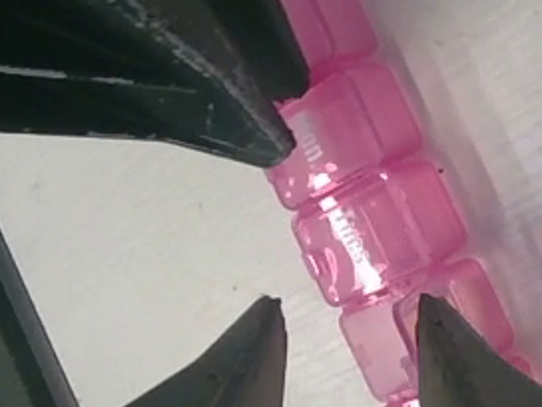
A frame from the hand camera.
Measure how far pixel (262, 14) and pixel (525, 300) are from each other. Give it in cm. 9.8 cm
Measure how far pixel (371, 326) and pixel (132, 386) are from each other. Give it in cm. 15.4 cm
Measure how far pixel (210, 288) and pixel (309, 254) are from each other. Give it in cm. 7.7 cm
What depth does the camera see pixel (210, 288) at (cm)? 28.1 cm
Along the viewing direction, how far away is pixel (262, 14) (cm)? 17.8 cm
between pixel (132, 386) and pixel (501, 176) which is further from camera pixel (132, 386)
How far into the scene is pixel (371, 326), counting from the camera (cm)? 20.8 cm
